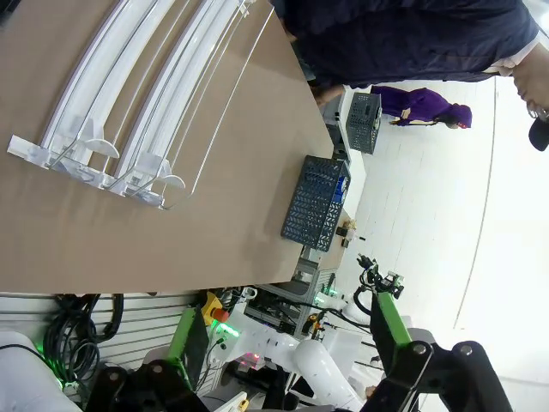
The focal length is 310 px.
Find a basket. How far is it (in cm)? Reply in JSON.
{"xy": [313, 214], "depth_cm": 91.1}
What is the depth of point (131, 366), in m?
0.660
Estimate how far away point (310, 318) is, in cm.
271.3
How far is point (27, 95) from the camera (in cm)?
21.6
